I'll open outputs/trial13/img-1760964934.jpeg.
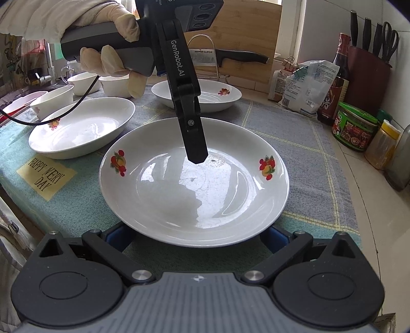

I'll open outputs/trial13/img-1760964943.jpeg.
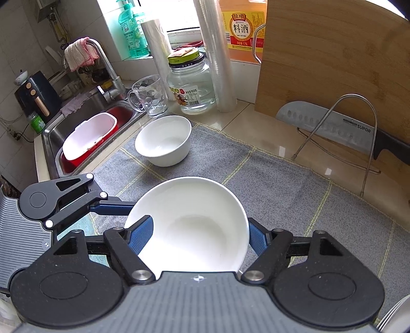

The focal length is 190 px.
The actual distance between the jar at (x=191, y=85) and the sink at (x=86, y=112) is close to 29.4 inches.
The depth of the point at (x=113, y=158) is 16.1 inches.
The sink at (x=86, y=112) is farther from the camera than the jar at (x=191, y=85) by 18.1 inches.
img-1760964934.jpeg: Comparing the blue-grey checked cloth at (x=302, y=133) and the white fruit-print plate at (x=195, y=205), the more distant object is the blue-grey checked cloth.
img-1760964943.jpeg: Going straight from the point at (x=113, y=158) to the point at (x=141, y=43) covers 19.2 inches.
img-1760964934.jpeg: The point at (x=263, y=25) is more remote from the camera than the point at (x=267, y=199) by 7.9 inches.
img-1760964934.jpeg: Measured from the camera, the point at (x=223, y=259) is 5.4 inches away.
